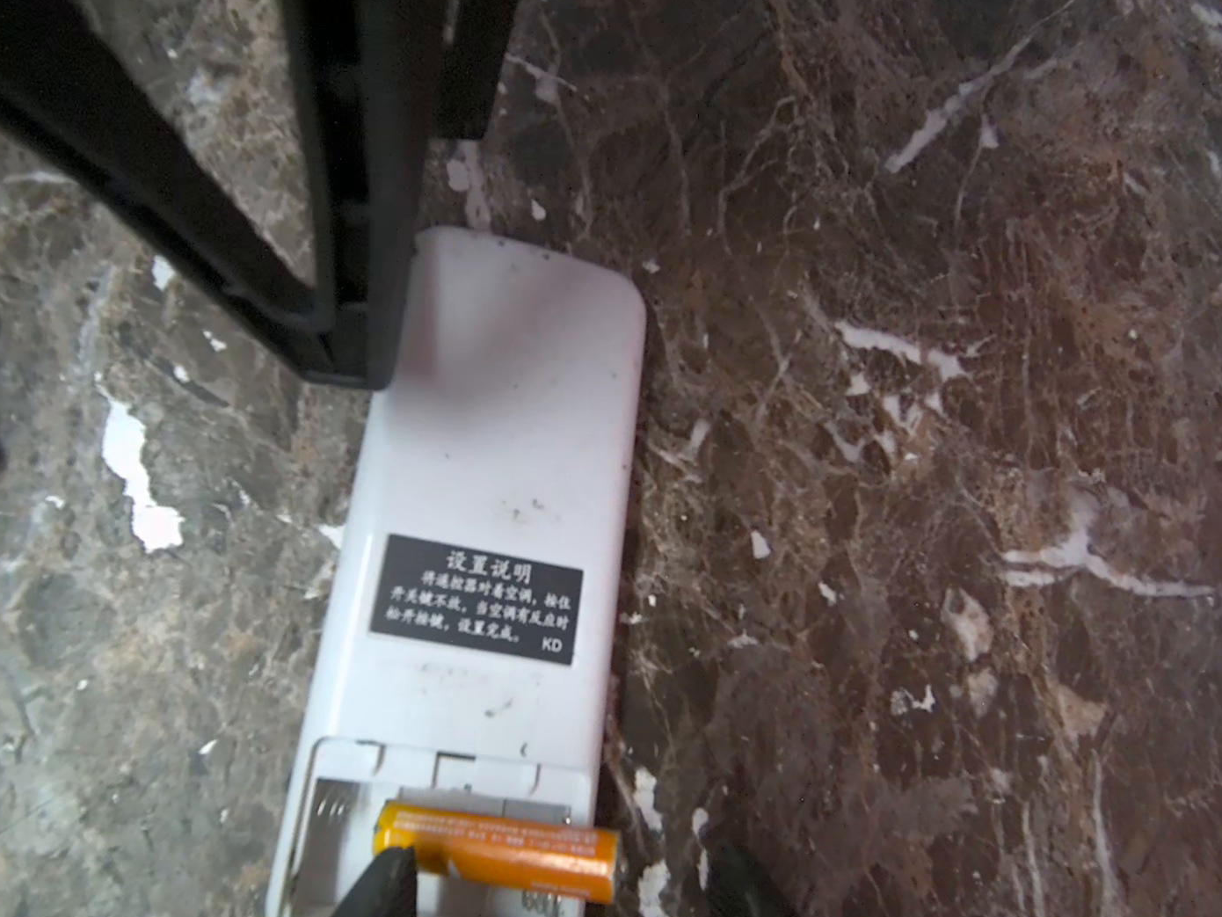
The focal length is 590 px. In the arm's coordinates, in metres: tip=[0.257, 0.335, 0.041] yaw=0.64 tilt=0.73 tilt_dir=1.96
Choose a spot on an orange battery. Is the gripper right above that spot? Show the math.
Orange battery: at (515, 854)
Where the gripper would land: (548, 875)
Error right in the picture ≈ -0.005 m
Error up in the picture ≈ 0.003 m
Picture right, in the arm's axes = (cos(yaw), sin(yaw)) = (cos(0.64), sin(0.64)) = (0.802, 0.597)
Picture up, in the arm's axes = (-sin(yaw), cos(yaw)) = (-0.597, 0.802)
Move = error right × picture right + error up × picture up = -0.005 × (0.802, 0.597) + 0.003 × (-0.597, 0.802) = (-0.006, -0.001) m
Goal = tip + move = (0.257, 0.335) + (-0.006, -0.001) = (0.251, 0.334) m
Distance to move = √((-0.006)² + (-0.001)²) = 0.006 m
Lined up (within 0.02 m)? 0.006 < 0.02, so yes
